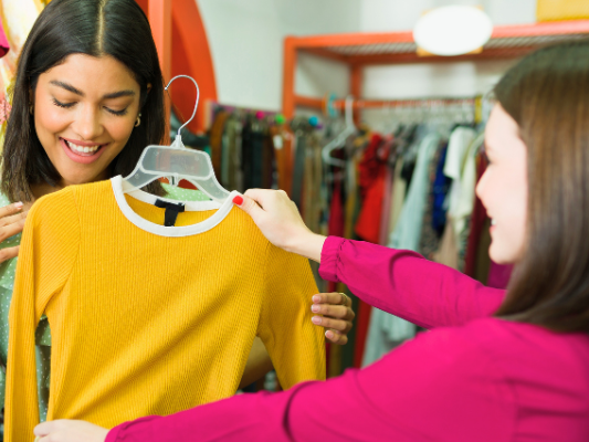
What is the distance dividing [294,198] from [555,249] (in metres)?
2.84

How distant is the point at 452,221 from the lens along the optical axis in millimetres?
3440

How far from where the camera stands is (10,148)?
56.0 inches

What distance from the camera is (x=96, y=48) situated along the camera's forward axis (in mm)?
1330

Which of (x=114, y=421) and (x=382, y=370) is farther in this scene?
(x=114, y=421)

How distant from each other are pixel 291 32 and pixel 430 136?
119 cm

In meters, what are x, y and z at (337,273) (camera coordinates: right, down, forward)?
(0.08, 0.09, 1.41)

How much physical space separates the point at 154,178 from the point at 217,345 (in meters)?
0.31

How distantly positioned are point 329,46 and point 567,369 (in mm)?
3462

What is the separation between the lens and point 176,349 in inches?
51.2

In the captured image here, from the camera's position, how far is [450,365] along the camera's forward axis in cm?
85

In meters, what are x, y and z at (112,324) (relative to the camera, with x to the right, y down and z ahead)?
(-0.30, 0.17, 1.24)

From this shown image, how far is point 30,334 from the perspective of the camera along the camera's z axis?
46.8 inches

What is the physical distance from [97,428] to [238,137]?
7.79ft

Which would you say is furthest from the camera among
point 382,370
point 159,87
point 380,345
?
point 380,345

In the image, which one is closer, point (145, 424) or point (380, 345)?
point (145, 424)

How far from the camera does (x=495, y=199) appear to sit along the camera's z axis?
96 centimetres

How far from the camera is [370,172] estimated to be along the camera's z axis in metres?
3.68

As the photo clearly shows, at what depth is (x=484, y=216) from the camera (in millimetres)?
3304

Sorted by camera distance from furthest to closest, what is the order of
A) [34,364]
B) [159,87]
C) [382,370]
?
1. [159,87]
2. [34,364]
3. [382,370]

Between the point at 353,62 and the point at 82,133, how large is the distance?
3459mm

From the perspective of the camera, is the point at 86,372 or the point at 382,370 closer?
the point at 382,370

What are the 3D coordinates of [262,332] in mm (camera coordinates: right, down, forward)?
(-59, 201, 1411)
